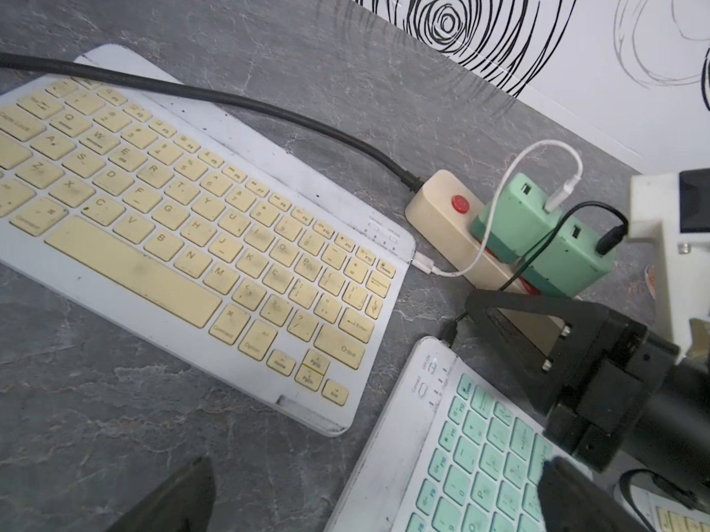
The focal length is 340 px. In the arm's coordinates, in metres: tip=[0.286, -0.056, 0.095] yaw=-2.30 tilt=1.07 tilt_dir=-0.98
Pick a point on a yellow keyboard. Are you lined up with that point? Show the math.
Yellow keyboard: at (69, 167)
Spot straight below the gripper: (300, 480)
Gap right in the image ≈ -0.142 m
Gap up in the image ≈ 0.135 m
Image right, in the arm's axes = (cos(yaw), sin(yaw)) = (cos(-2.30), sin(-2.30)) = (-0.666, -0.746)
Image up, in the arm's axes = (-sin(yaw), cos(yaw)) = (0.746, -0.666)
Move = gap right · image right + gap up · image up = -0.142 · (-0.666, -0.746) + 0.135 · (0.746, -0.666) = (0.195, 0.016) m
New position = tip + move = (0.286, -0.056) + (0.195, 0.016) = (0.481, -0.040) m
Length of the move = √(0.195² + 0.016²) = 0.196 m
Lined up (within 0.02 m)? 0.196 ≥ 0.02, so no
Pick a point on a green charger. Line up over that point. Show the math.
Green charger: at (569, 266)
Spot straight below the gripper: (300, 480)
Gap right in the image ≈ 0.147 m
Gap up in the image ≈ 0.114 m
Image right, in the arm's axes = (cos(yaw), sin(yaw)) = (cos(-2.30), sin(-2.30)) = (-0.666, -0.746)
Image up, in the arm's axes = (-sin(yaw), cos(yaw)) = (0.746, -0.666)
Move = gap right · image right + gap up · image up = 0.147 · (-0.666, -0.746) + 0.114 · (0.746, -0.666) = (-0.013, -0.186) m
New position = tip + move = (0.286, -0.056) + (-0.013, -0.186) = (0.273, -0.242) m
Length of the move = √((-0.013)² + (-0.186)²) = 0.186 m
Lined up to begin with (within 0.02 m)? 0.186 ≥ 0.02, so no
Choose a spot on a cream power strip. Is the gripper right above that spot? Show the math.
Cream power strip: at (444, 207)
Spot straight below the gripper: (300, 480)
Gap right in the image ≈ 0.082 m
Gap up in the image ≈ 0.169 m
Image right, in the arm's axes = (cos(yaw), sin(yaw)) = (cos(-2.30), sin(-2.30)) = (-0.666, -0.746)
Image up, in the arm's axes = (-sin(yaw), cos(yaw)) = (0.746, -0.666)
Move = gap right · image right + gap up · image up = 0.082 · (-0.666, -0.746) + 0.169 · (0.746, -0.666) = (0.071, -0.174) m
New position = tip + move = (0.286, -0.056) + (0.071, -0.174) = (0.357, -0.230) m
Length of the move = √(0.071² + (-0.174)²) = 0.188 m
Lined up (within 0.02 m)? 0.188 ≥ 0.02, so no
